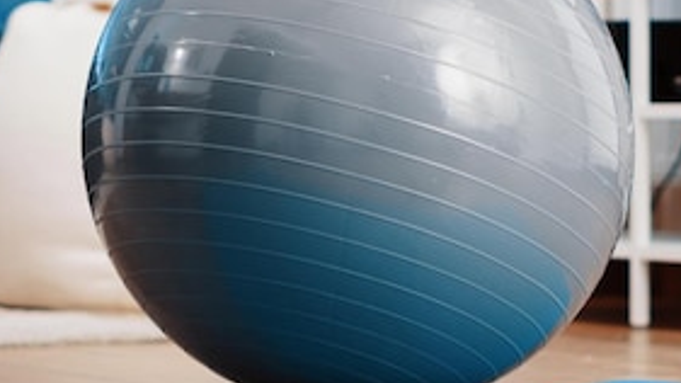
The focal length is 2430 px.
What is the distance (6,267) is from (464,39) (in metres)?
2.18

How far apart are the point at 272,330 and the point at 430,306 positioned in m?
0.15

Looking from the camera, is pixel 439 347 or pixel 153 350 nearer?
pixel 439 347

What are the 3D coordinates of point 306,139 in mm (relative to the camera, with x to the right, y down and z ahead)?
(-31, -47, 2209)

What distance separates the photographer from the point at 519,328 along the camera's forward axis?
2365mm

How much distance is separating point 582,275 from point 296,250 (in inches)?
12.3

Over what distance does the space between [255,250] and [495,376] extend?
334 millimetres

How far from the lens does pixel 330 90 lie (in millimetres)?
2210

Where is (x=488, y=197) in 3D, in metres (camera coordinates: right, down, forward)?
(0.14, 0.01, 2.26)

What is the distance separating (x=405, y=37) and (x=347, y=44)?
0.05 metres

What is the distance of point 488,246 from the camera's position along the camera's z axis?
2277mm

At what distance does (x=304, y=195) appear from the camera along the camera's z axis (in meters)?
2.22

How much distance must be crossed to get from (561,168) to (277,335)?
31cm

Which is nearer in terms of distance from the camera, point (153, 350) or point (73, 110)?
point (153, 350)

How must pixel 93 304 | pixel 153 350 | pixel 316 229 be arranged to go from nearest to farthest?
pixel 316 229, pixel 153 350, pixel 93 304

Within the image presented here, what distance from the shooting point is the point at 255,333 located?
2334mm

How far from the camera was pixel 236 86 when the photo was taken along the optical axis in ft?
7.32

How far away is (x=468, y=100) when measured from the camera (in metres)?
2.23

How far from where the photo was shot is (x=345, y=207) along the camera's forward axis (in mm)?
2223

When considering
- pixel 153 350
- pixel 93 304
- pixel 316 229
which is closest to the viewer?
pixel 316 229

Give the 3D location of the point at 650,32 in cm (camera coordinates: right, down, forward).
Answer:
(54, -28, 426)

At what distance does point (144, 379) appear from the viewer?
3.03 meters

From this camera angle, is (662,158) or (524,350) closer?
(524,350)
